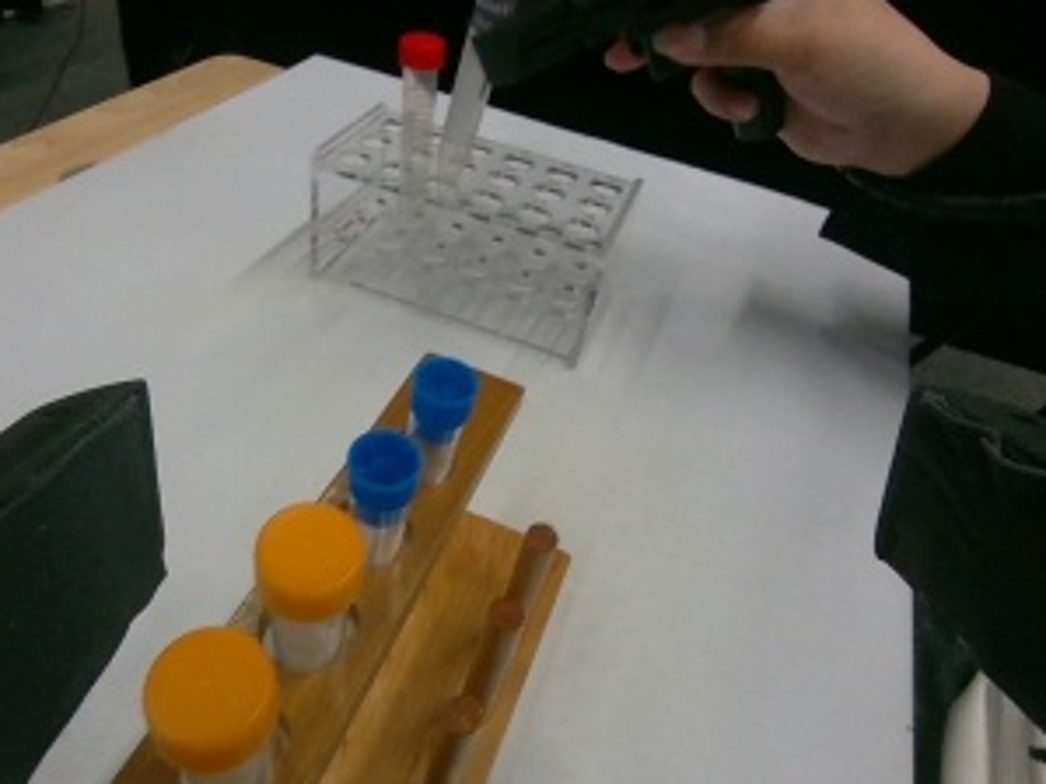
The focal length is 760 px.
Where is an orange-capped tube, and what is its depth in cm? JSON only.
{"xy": [215, 698], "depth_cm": 11.9}
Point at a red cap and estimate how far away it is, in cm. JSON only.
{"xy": [418, 47], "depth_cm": 35.0}
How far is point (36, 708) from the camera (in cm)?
6.8
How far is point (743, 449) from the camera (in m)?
0.36
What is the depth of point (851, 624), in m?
0.29
